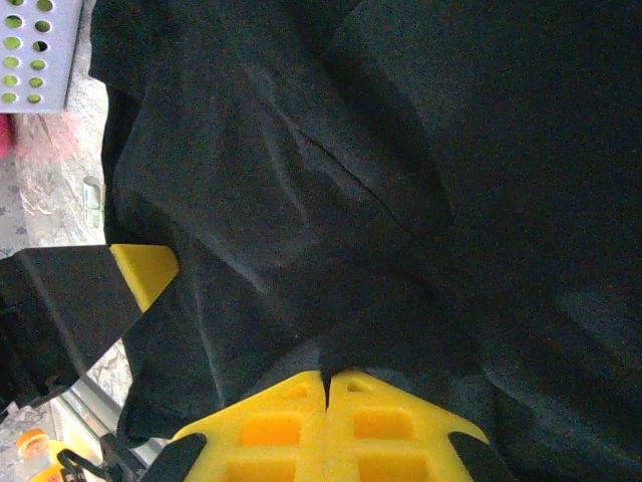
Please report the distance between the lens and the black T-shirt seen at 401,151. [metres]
0.126 m

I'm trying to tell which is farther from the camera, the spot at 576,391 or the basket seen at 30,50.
The basket seen at 30,50

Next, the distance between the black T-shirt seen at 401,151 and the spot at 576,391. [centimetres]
8.7 cm

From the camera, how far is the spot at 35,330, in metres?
0.164 m

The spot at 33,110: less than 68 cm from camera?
Yes

